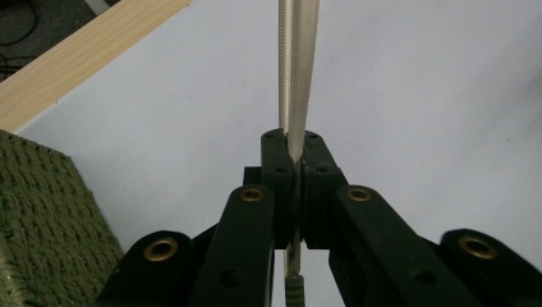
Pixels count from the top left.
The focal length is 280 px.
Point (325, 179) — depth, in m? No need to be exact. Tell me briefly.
From the viewpoint of this photo, point (325, 179) is 0.08 metres away.
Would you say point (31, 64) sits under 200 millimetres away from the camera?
no
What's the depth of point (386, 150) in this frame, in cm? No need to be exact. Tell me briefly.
Looking through the camera, point (386, 150) is about 28 centimetres away.
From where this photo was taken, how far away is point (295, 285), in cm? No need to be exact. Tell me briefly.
The estimated depth of point (295, 285) from the camera is 10 centimetres.
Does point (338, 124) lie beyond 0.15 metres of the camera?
yes
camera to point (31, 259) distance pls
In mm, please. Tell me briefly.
The z-distance from the camera to point (31, 259) is 170 millimetres.
